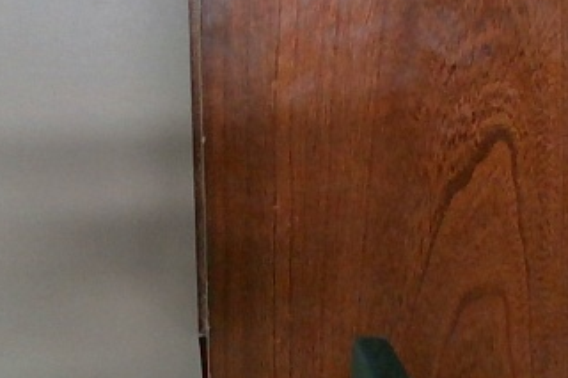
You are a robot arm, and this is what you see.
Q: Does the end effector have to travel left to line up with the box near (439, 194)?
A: nope
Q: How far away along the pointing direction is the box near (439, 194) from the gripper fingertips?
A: about 19.8 centimetres
